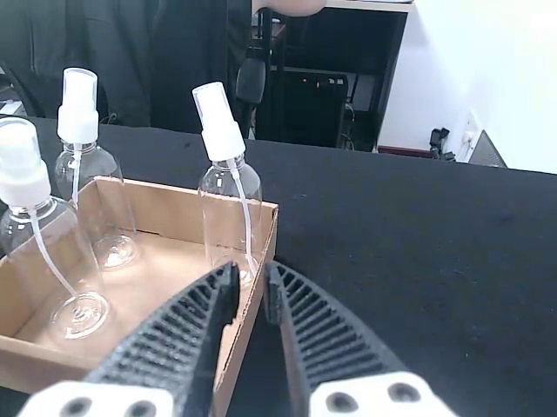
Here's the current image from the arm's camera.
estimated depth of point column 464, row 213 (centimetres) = 40.2
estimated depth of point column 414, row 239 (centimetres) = 37.1
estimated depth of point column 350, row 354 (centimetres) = 8.9
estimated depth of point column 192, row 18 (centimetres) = 66.5
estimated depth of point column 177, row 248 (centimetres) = 35.7
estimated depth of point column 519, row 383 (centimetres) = 25.6
